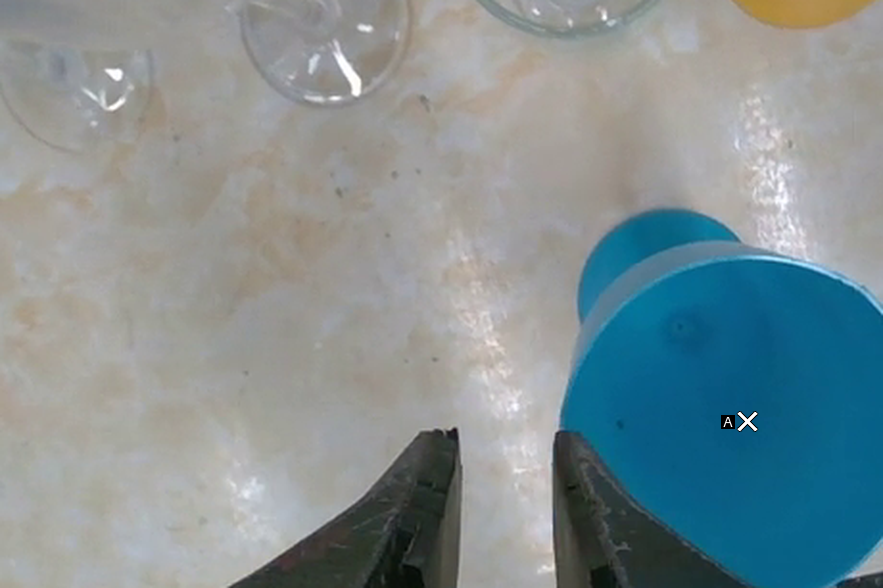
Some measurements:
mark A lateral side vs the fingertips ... right
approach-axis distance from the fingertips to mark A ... 2.1 inches
